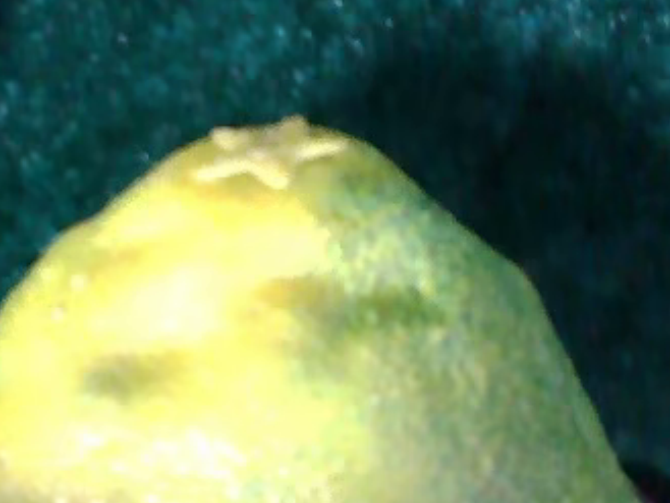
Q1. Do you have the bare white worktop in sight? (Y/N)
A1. N.

Q2. How far is the fruit at 273,469 from me, looking through this camera? Reply in plain English.
A2. It's roughly 0.08 m from the lens.

Q3. Range to the spot at pixel 579,455? Reply in plain English.
A3. The depth is 0.10 m.

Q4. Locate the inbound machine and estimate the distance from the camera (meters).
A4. I can't find the inbound machine in this picture.

Q5. What depth would a depth sensor at the camera report for the spot at pixel 658,19? Reply in plain English.
A5. Roughly 0.13 m.

